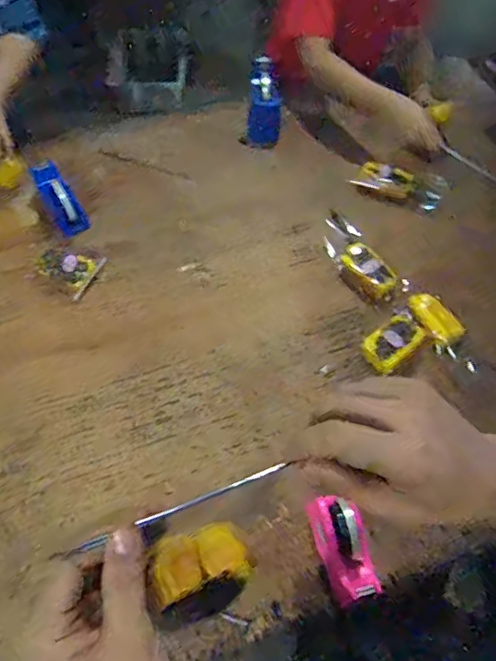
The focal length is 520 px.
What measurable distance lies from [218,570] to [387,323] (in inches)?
29.76

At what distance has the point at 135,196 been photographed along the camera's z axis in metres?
1.227

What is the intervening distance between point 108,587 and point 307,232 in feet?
3.178

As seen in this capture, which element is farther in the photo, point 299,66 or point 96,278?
point 299,66

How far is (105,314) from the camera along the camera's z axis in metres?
1.089

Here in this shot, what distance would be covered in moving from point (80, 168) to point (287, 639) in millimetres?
1109

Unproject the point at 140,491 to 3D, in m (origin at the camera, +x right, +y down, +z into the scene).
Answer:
(-0.186, 0.278, 0.901)

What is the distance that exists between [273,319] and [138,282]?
12.10 inches

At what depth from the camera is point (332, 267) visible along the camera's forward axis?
3.704ft

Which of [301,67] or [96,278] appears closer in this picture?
[96,278]

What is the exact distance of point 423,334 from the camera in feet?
3.297

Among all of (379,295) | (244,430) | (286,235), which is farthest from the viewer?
(286,235)

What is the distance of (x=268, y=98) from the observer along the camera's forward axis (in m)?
1.266

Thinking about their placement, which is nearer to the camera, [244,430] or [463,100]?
[244,430]

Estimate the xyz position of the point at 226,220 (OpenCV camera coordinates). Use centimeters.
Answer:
(-5.1, -26.3, 125.3)

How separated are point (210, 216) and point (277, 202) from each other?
16.8 centimetres

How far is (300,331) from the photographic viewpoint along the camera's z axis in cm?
108.4

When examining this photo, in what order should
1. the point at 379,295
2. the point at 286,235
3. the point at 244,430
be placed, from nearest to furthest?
1. the point at 244,430
2. the point at 379,295
3. the point at 286,235

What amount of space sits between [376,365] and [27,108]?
921 mm

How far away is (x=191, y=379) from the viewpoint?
1.005 metres

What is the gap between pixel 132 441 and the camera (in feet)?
3.145

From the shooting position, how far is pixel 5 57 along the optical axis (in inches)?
43.47

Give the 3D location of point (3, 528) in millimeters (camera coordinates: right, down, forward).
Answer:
(-407, 329, 868)
